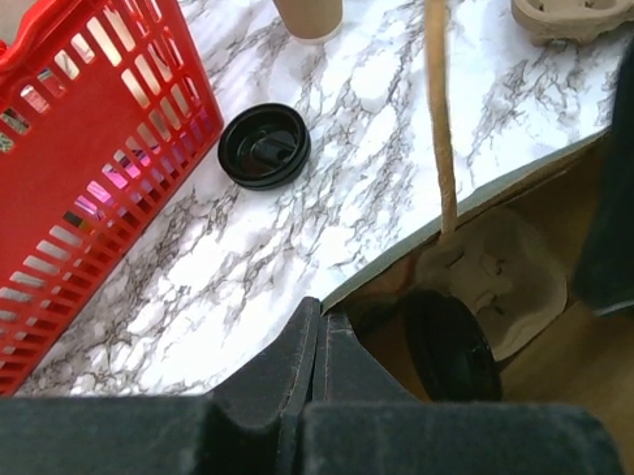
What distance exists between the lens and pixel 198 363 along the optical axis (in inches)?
18.08

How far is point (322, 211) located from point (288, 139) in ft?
0.27

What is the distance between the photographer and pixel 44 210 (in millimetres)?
392

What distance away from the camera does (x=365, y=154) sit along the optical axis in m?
0.51

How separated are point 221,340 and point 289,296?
2.85 inches

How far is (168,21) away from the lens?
39.7cm

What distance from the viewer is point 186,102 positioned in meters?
0.47

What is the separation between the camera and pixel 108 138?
40.9cm

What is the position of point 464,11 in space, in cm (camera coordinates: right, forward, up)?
(16.1, 54.9, 24.7)

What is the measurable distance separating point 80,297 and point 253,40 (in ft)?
1.10

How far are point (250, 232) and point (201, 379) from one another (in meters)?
0.14

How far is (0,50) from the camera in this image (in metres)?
0.29

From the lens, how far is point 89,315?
0.50m

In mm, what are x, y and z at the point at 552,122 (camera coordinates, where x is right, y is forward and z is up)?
(226, 477, 110)

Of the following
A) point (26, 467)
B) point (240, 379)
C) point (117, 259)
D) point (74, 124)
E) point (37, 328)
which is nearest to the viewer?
point (26, 467)

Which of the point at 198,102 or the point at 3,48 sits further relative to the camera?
the point at 198,102

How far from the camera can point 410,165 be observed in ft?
1.61

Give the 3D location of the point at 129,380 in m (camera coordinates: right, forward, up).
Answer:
(-0.169, 0.466, -0.129)

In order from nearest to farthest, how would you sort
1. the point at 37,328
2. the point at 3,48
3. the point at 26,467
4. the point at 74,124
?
the point at 26,467
the point at 3,48
the point at 74,124
the point at 37,328

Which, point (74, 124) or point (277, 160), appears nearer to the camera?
point (74, 124)

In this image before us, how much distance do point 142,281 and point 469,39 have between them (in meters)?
0.42

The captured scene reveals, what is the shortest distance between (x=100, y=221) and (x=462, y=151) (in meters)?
0.34

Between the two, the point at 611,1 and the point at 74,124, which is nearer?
the point at 74,124
